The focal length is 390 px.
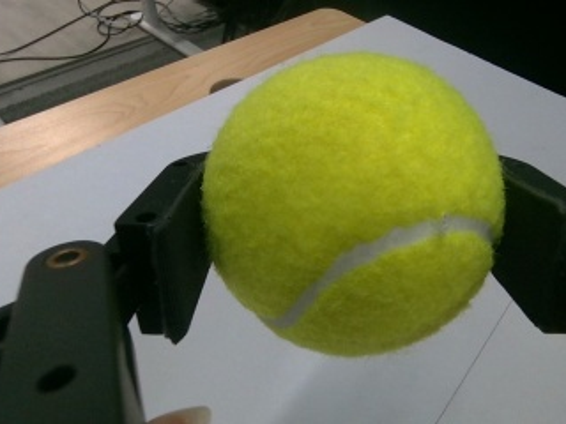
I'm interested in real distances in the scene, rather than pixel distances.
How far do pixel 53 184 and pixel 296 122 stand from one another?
270 mm

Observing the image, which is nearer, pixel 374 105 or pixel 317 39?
pixel 374 105

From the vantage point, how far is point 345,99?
7.1cm

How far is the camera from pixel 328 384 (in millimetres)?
199

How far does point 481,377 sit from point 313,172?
0.195 meters

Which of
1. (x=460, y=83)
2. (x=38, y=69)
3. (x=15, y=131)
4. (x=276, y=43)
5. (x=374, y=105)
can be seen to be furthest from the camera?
(x=38, y=69)

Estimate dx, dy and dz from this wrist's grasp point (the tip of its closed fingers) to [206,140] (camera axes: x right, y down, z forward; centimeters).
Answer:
(-7.8, -5.5, 21.8)

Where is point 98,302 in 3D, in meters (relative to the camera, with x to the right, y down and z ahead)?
(-0.030, 0.015, 0.065)

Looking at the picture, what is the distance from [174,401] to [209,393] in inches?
0.67

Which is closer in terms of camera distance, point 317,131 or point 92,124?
point 317,131

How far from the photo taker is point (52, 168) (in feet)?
0.976

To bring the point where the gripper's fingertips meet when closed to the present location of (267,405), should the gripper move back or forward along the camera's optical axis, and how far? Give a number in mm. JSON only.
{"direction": "forward", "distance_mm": 86}

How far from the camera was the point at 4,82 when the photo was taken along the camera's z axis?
5.193 feet

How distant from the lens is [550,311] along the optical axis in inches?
3.04

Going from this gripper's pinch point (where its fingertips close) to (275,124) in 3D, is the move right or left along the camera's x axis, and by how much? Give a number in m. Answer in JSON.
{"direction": "left", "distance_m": 0.017}

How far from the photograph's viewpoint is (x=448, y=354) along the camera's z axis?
0.210m

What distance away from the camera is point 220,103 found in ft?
1.182

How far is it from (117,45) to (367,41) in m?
1.708

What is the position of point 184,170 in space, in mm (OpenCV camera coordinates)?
(-24, -10, 99)

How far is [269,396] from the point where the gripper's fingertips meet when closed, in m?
0.134

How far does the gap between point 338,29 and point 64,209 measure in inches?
16.30

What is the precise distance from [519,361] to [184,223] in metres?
0.215

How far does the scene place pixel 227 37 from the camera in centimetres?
189.2

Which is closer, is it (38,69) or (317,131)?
(317,131)

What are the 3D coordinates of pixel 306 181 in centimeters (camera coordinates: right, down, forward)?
(0.4, -0.6, 7.0)

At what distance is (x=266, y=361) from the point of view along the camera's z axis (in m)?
0.206

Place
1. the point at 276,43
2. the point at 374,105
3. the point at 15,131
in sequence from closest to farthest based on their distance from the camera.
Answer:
1. the point at 374,105
2. the point at 15,131
3. the point at 276,43
